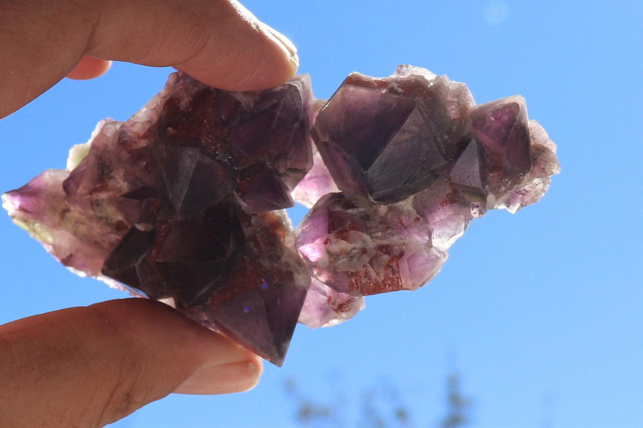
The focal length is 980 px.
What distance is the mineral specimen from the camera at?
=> 168mm from the camera.
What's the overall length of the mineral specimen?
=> It comes to about 92mm.
